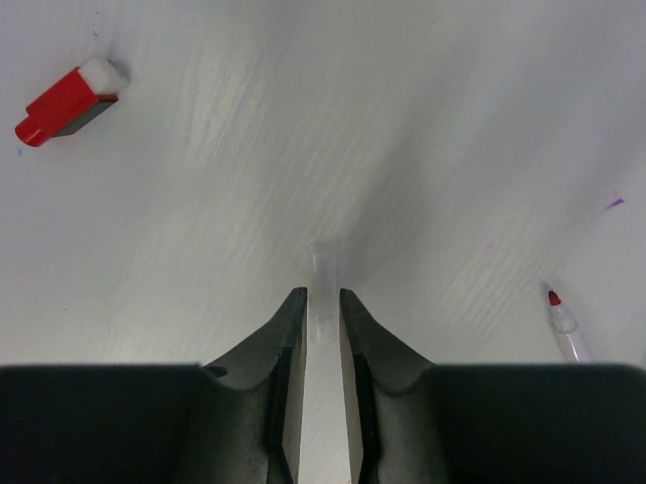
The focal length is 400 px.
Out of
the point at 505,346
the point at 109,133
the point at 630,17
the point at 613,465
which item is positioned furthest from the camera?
the point at 505,346

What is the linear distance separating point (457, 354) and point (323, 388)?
0.060 meters

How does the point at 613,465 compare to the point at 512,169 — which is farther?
the point at 512,169

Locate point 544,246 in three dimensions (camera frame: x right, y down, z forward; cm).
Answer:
(8.0, 0.0, 14.4)

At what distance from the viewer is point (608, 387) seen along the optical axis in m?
0.033

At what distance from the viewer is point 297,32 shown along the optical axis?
0.124m

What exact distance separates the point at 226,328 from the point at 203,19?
114mm

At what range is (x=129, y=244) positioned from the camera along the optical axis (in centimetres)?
15.4

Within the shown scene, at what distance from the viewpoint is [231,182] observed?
0.143 m

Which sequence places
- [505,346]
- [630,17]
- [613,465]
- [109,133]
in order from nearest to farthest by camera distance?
[613,465] → [630,17] → [109,133] → [505,346]

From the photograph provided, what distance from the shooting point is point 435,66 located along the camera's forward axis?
0.409ft

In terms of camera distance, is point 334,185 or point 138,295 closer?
point 334,185

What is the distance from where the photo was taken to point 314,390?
17.5 cm

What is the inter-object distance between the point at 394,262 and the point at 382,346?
64mm

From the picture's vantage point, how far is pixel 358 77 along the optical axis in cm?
12.7

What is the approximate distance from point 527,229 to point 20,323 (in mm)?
213

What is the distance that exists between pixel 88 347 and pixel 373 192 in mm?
143

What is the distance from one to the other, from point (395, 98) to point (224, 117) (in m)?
0.058

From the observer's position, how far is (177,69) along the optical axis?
130mm

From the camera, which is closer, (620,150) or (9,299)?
(620,150)

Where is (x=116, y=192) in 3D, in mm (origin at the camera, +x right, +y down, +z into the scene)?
(-79, -20, 147)

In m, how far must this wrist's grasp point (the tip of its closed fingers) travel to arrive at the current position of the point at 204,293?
0.049

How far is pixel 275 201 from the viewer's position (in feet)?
0.473

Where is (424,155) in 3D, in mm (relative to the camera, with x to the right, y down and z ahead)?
(33, -31, 135)

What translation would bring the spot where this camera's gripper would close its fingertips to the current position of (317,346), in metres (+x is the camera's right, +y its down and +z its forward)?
(-0.002, 0.023, 0.017)

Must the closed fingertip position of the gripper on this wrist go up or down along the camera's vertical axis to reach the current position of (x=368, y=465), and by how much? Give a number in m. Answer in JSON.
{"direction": "down", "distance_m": 0.018}

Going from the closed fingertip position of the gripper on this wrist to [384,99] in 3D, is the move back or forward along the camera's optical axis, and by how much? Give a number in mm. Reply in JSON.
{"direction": "back", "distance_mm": 20}
